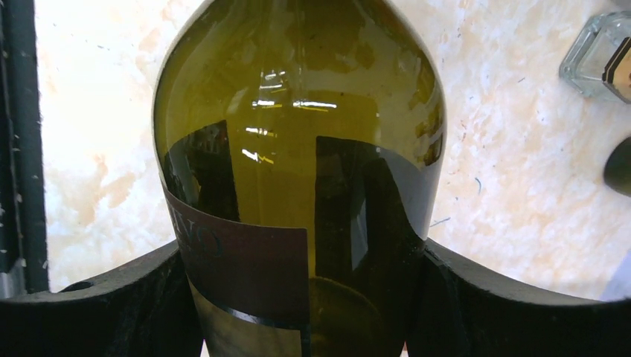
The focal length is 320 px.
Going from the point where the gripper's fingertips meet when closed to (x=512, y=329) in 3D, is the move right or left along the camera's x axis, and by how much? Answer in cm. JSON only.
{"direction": "right", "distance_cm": 4.0}

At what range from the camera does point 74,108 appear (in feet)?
0.643

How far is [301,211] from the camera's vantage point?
0.070 metres

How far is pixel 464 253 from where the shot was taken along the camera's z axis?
0.360 metres

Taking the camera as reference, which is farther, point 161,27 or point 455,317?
point 161,27

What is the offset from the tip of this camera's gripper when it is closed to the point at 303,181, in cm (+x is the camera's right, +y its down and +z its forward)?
(0.1, -2.0, -8.0)

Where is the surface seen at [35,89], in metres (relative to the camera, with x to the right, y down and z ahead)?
(-0.166, -0.054, 0.189)

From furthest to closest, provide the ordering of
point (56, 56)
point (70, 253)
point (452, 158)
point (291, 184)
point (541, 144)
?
point (541, 144) → point (452, 158) → point (70, 253) → point (56, 56) → point (291, 184)

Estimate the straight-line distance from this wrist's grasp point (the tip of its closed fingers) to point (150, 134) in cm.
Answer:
13.6

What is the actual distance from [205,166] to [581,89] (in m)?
0.380

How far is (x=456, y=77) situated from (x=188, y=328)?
0.268 m

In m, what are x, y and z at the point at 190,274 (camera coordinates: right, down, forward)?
(-0.034, 0.025, 0.087)

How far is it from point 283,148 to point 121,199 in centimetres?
20.5

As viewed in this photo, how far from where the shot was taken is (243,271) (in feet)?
0.244

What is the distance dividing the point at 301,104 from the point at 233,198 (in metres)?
0.025

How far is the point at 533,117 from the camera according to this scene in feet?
1.029

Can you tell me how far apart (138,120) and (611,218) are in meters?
0.563

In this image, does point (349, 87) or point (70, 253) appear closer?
point (349, 87)

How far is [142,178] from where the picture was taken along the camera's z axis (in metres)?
0.224

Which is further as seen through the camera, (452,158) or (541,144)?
(541,144)

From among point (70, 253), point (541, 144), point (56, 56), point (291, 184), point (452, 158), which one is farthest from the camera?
point (541, 144)

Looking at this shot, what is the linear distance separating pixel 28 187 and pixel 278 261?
0.732ft

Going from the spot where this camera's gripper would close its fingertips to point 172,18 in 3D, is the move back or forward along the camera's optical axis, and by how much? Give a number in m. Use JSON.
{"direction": "forward", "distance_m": 0.045}

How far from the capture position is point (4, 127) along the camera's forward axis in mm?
189

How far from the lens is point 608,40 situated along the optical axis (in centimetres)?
26.8

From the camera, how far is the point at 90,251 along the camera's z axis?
232 mm

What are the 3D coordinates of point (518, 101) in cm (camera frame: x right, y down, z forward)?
(19.1, -7.5, 30.0)
